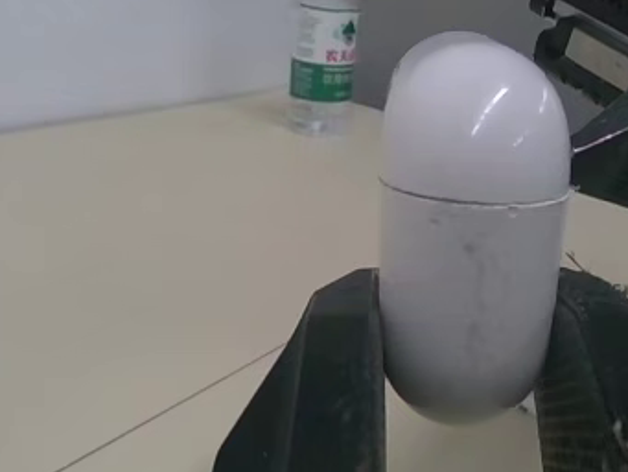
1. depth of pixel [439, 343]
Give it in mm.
77 mm
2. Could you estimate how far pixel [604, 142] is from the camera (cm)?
9.5 cm
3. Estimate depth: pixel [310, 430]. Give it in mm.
66 mm
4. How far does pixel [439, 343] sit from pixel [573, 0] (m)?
0.123 m
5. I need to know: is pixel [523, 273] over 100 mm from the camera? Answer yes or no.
No
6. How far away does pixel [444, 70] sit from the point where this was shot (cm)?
7.8 cm
